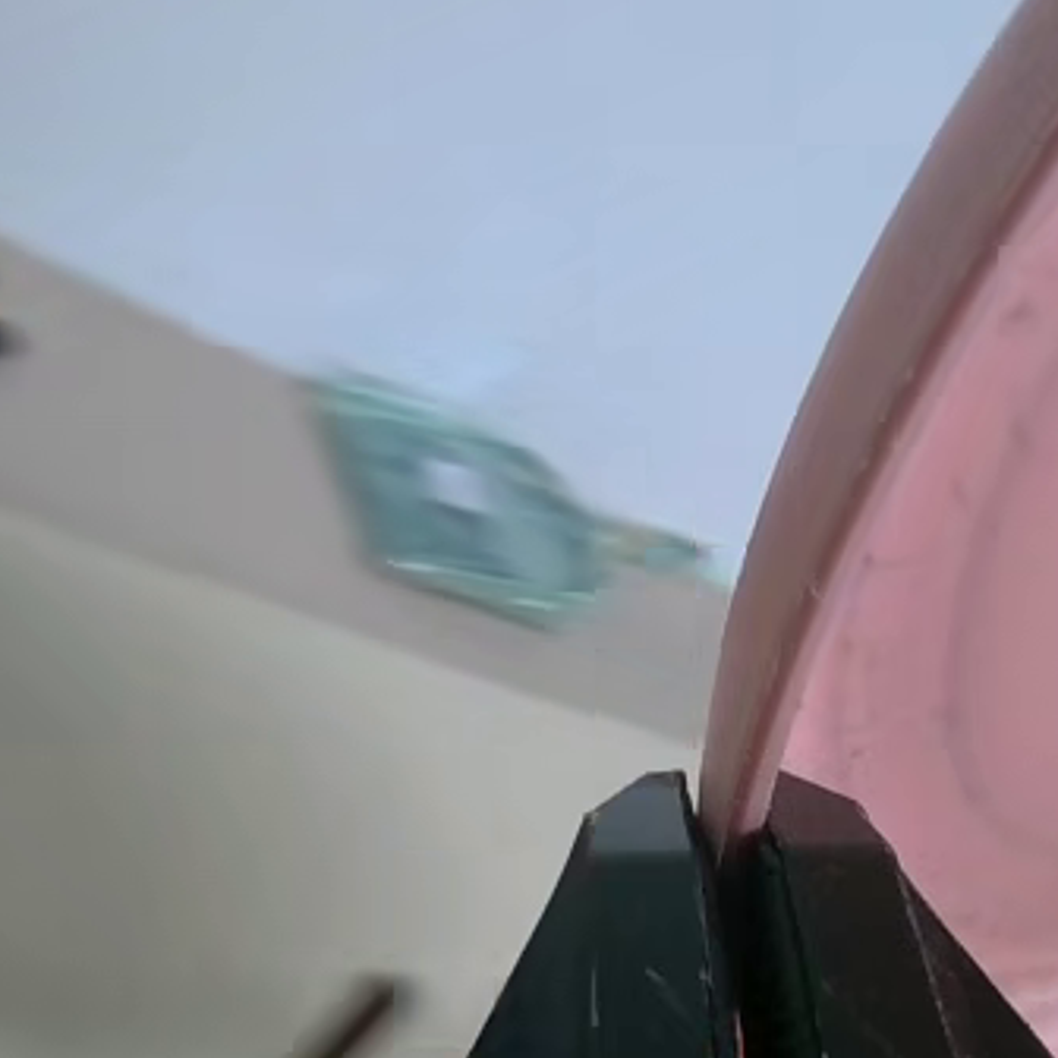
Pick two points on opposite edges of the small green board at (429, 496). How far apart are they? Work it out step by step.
Actual size ≈ 14.5 cm
Edge pixels: (322, 443), (604, 583)
Size in pixels = sqrt((604 - 322)^2 + (583 - 443)^2) = 315 px
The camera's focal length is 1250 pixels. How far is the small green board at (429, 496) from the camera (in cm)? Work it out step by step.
Distance = focal length * actual size / size in pixels = 1250 * 14.5 / 315 = 57.5 cm
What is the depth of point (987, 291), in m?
0.062
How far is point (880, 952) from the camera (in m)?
0.071
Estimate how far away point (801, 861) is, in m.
0.077
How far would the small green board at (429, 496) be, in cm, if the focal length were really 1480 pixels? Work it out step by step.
Distance = focal length * actual size / size in pixels = 1480 * 14.5 / 315 = 68.1 cm
